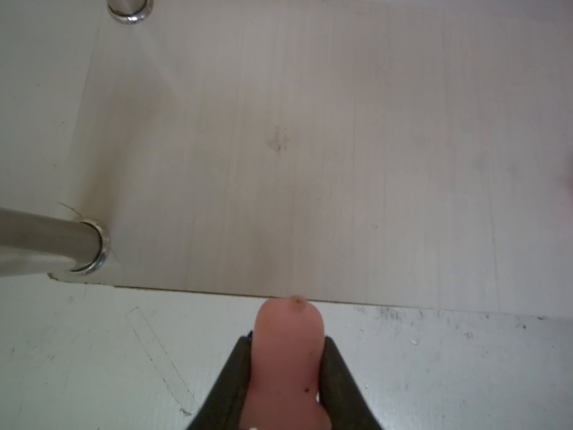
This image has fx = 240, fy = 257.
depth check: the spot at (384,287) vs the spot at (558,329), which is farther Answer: spot at (558,329)
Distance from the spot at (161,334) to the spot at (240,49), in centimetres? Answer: 21.0
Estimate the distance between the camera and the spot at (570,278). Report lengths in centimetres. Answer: 14.5
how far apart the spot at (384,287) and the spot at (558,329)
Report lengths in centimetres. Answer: 19.1
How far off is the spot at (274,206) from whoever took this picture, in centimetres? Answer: 14.7
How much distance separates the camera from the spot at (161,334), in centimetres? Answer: 19.3
